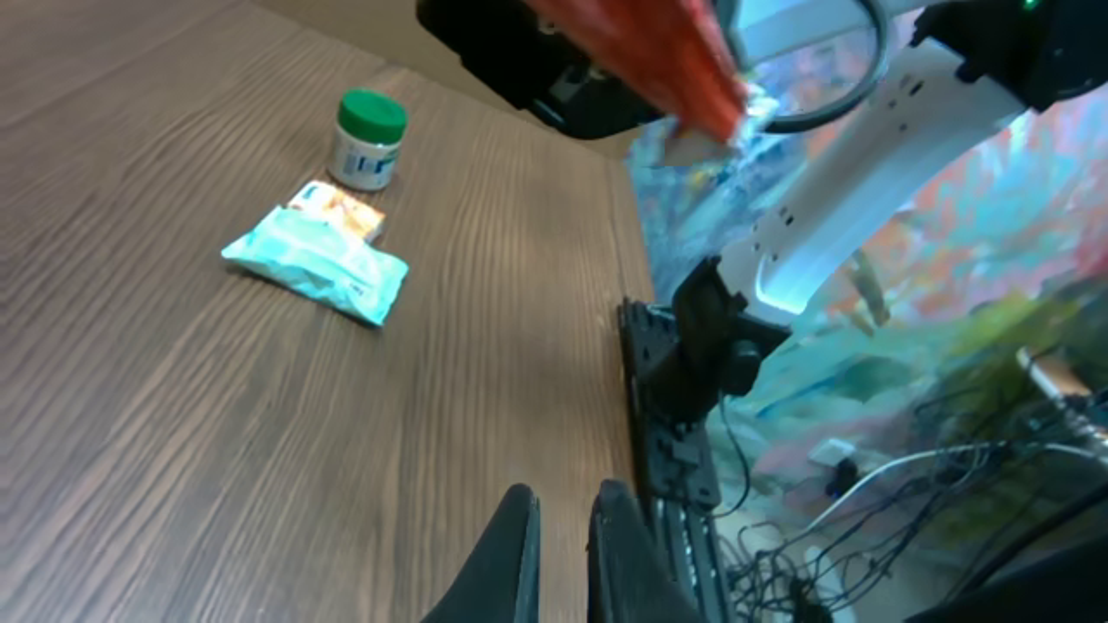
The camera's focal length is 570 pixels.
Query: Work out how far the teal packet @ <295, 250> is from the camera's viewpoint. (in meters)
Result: 0.458 m
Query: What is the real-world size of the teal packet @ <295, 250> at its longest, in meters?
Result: 0.124 m
